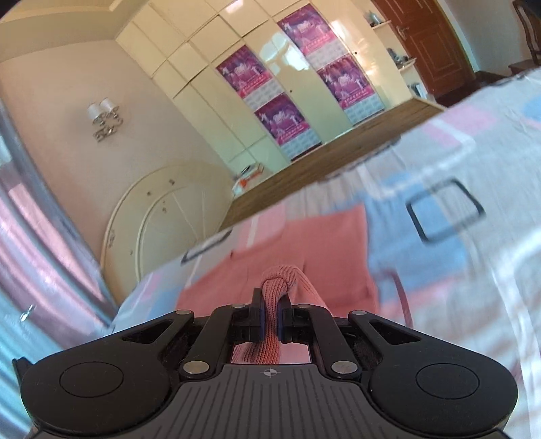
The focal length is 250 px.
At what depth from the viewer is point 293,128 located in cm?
246.7

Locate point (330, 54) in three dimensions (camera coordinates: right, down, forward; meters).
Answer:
(0.572, -1.742, 1.945)

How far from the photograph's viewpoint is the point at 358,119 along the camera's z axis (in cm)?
231.3

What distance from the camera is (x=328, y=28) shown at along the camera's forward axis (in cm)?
177.4

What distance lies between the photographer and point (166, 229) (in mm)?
1663

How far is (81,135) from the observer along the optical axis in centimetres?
131.7

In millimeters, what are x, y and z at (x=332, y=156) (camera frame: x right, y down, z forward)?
(457, -588, 1793)

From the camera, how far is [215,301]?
1.880ft

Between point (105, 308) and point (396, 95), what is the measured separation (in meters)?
2.949

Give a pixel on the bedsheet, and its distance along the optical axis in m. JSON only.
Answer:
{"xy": [473, 270], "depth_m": 0.233}

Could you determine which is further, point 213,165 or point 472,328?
point 213,165

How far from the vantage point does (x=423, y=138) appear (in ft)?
1.611

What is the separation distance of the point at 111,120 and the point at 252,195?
1.389 metres

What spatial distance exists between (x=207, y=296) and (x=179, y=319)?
55.2 centimetres

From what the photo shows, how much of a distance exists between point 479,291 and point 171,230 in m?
1.756

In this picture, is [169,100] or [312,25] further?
[169,100]

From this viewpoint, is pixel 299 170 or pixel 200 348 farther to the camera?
pixel 299 170

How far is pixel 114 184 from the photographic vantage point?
1.459 m
